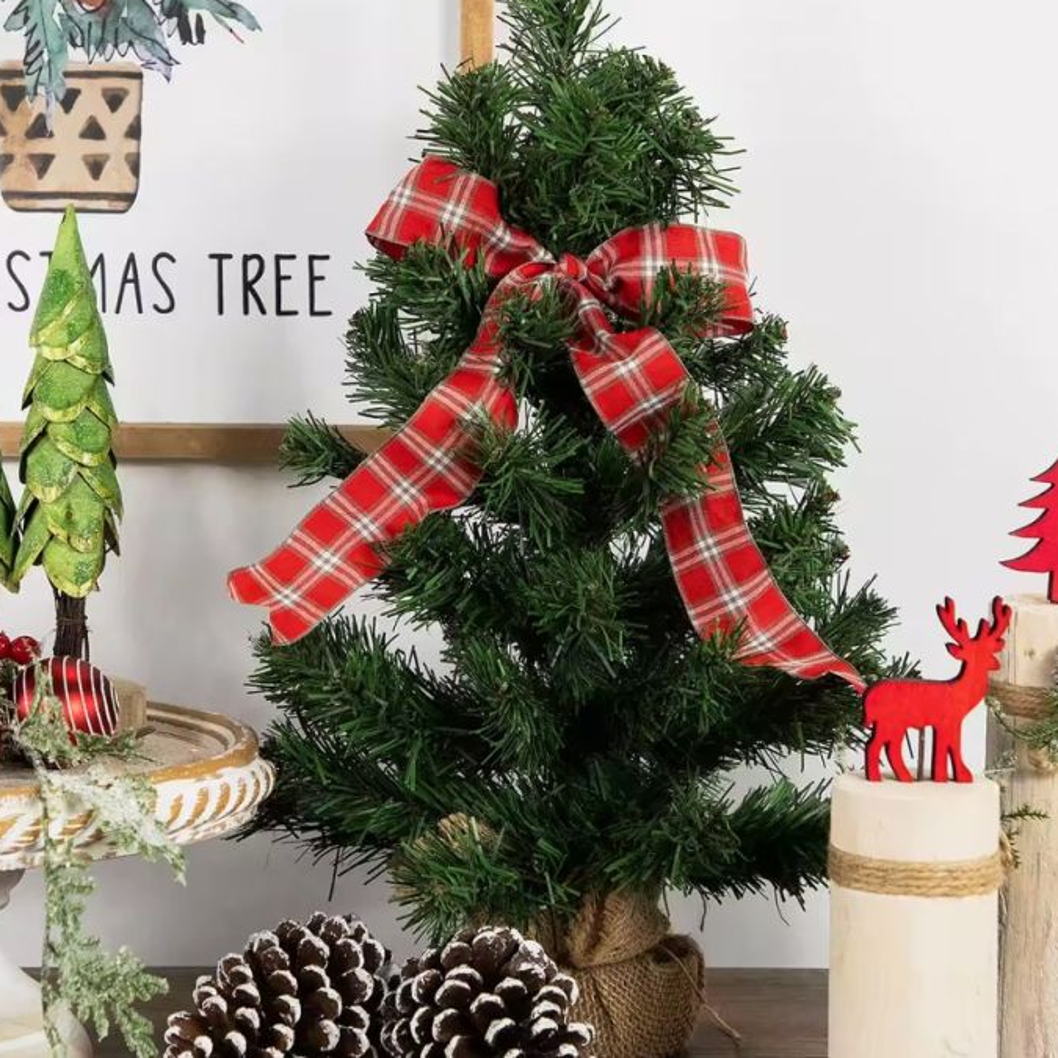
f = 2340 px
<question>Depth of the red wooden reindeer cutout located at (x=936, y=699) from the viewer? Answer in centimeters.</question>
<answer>117.8 cm.</answer>
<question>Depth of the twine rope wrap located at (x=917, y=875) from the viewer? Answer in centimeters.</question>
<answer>115.2 cm.</answer>
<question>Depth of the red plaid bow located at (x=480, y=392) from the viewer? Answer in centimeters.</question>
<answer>125.3 cm.</answer>
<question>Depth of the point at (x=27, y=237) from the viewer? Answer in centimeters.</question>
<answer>151.9 cm.</answer>
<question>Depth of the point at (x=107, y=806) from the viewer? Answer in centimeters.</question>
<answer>119.6 cm.</answer>
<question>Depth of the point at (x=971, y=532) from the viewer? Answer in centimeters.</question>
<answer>155.6 cm.</answer>
